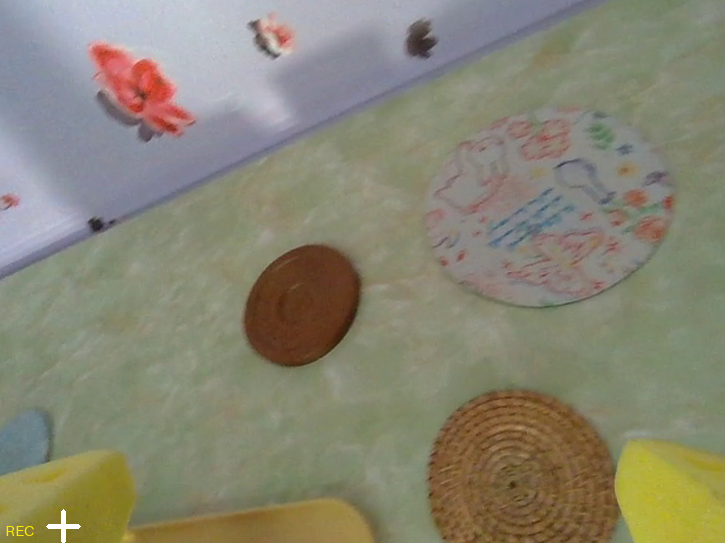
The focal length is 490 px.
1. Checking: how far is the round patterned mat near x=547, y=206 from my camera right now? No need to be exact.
roughly 36 cm
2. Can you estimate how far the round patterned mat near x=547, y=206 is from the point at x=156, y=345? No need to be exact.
roughly 38 cm
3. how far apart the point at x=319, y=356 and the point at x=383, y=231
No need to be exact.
roughly 12 cm
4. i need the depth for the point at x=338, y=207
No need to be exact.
roughly 46 cm
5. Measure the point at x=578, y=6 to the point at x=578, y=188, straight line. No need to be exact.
roughly 22 cm
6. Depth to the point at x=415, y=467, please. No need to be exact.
roughly 31 cm
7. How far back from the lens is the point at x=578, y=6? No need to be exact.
roughly 46 cm
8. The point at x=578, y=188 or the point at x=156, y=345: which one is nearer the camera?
the point at x=578, y=188
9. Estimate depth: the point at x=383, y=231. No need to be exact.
roughly 42 cm
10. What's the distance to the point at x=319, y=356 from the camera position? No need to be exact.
roughly 38 cm
